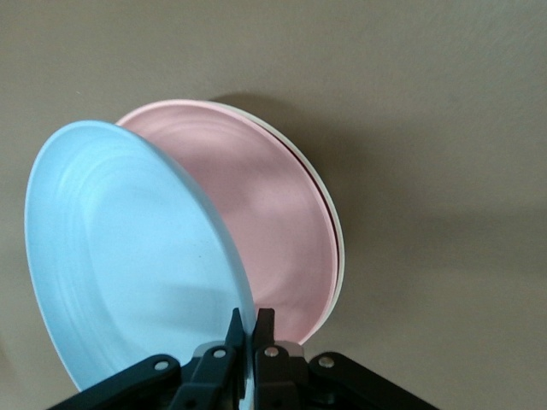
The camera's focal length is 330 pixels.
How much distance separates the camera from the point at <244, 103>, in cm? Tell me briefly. Its depth is about 22.2 centimetres.
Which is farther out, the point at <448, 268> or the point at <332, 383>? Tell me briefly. The point at <448, 268> is further away.
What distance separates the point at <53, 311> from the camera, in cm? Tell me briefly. It's roughly 23.6 centimetres from the lens.
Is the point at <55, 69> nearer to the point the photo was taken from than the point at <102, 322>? Nope
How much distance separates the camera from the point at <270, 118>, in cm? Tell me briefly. That's 21.8 centimetres.
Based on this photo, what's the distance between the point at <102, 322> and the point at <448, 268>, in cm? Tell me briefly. About 24.0 centimetres.
